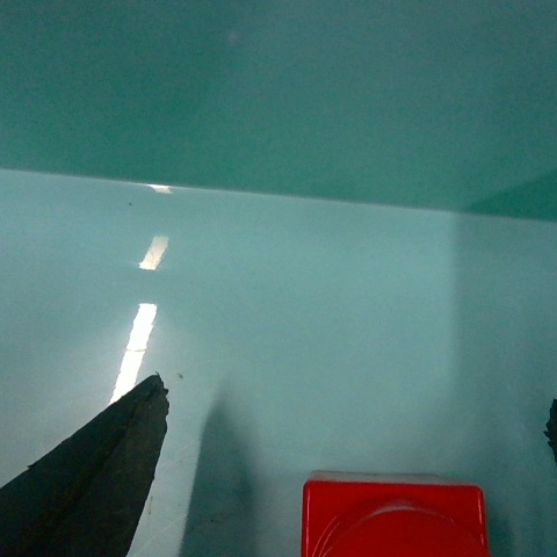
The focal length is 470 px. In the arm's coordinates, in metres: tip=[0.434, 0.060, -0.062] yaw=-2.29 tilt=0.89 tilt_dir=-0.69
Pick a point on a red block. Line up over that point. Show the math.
Red block: at (393, 515)
Spot straight below the gripper: (355, 403)
Gap right in the image ≈ 0.004 m
Gap up in the image ≈ -0.022 m
Image right, in the arm's axes = (cos(yaw), sin(yaw)) = (cos(-2.29), sin(-2.29)) = (-0.659, -0.752)
Image up, in the arm's axes = (-sin(yaw), cos(yaw)) = (0.752, -0.659)
Move = gap right × image right + gap up × image up = 0.004 × (-0.659, -0.752) + (-0.022) × (0.752, -0.659) = (-0.019, 0.011) m
Target = tip + move = (0.434, 0.060) + (-0.019, 0.011) = (0.415, 0.071) m
Distance to move = √((-0.019)² + 0.011²) = 0.022 m
Already lined up (within 0.02 m)? 0.022 ≥ 0.02, so no
